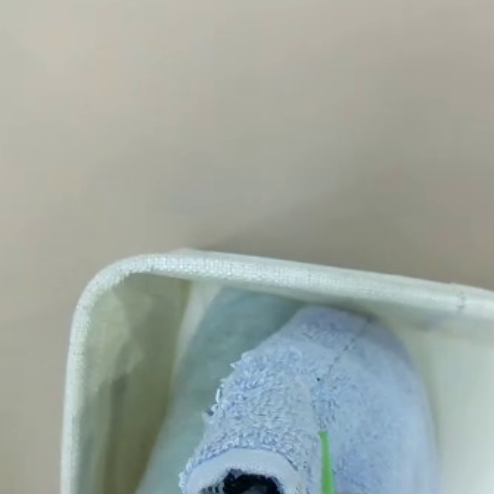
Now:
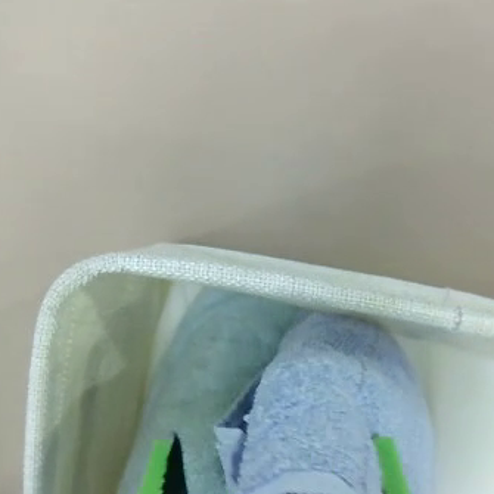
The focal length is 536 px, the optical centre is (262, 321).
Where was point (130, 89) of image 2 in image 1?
[145, 105]
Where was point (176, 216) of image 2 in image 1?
[193, 224]
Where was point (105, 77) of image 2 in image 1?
[120, 94]
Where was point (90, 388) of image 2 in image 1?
[120, 385]
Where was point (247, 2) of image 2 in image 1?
[252, 18]
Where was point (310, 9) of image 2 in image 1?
[312, 23]
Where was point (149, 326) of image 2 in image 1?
[171, 330]
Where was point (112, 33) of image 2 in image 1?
[125, 52]
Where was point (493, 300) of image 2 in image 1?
out of view
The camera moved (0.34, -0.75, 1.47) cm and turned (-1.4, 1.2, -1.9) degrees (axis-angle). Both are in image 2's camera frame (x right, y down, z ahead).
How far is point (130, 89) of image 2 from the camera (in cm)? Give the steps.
Same point in image 1: (145, 105)
Lens distortion: too large to triangulate
Depth by eye ≈ 29.2 cm
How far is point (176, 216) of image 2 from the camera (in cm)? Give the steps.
Same point in image 1: (193, 224)
Lens distortion: small
With the camera's turn undone = (193, 224) rotated by (1.4, -1.2, 1.9) degrees = (185, 208)
Parallax in x = 185 − 176 = 9 px, too small to triangulate
Depth by eye ≈ 30.1 cm
